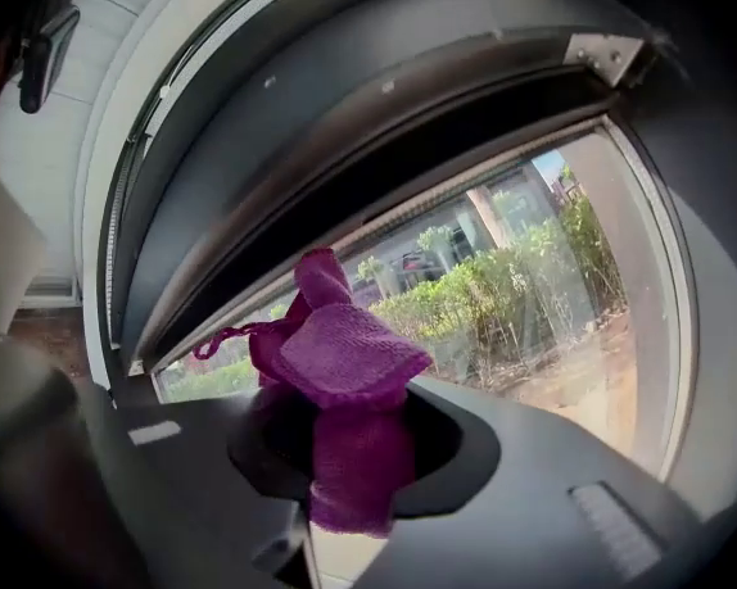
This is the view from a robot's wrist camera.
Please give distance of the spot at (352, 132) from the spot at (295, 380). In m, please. 0.113
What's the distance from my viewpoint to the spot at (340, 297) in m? 0.088
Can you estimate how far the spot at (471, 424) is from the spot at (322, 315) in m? 0.070
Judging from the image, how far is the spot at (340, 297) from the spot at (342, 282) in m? 0.008
